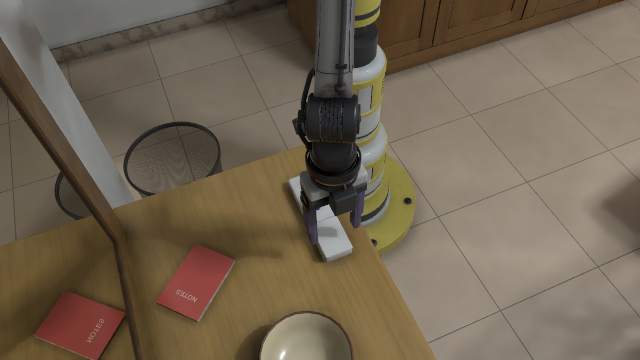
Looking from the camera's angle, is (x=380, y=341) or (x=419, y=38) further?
(x=419, y=38)

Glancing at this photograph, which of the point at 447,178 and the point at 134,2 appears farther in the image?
the point at 134,2

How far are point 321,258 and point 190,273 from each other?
8.10 inches

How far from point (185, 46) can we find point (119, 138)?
527mm

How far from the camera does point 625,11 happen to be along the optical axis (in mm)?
2147

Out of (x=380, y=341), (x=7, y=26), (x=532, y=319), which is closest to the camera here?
(x=380, y=341)

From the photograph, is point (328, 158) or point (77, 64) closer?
point (328, 158)

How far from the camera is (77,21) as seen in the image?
6.414ft

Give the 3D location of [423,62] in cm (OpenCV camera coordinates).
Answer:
(40.5, -46.0, 197.3)

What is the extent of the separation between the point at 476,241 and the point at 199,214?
94.1 centimetres

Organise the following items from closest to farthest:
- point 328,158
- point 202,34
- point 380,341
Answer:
point 328,158, point 380,341, point 202,34

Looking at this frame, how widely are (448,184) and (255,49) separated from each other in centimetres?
97.7

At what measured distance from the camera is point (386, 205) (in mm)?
1508

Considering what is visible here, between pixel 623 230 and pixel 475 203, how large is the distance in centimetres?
43.5

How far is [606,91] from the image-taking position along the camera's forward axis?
1865mm

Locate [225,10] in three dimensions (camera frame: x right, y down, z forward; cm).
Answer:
(-40.5, -72.7, 216.1)

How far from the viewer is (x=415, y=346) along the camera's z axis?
71.4cm

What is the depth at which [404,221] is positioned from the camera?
1.500m

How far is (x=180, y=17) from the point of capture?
2103 millimetres

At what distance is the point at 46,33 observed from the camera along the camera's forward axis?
1.943 meters

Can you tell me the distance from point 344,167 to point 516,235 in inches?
42.88

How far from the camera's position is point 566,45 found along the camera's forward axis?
2.026m

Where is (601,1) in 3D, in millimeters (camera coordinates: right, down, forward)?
(1191, -755, 2131)
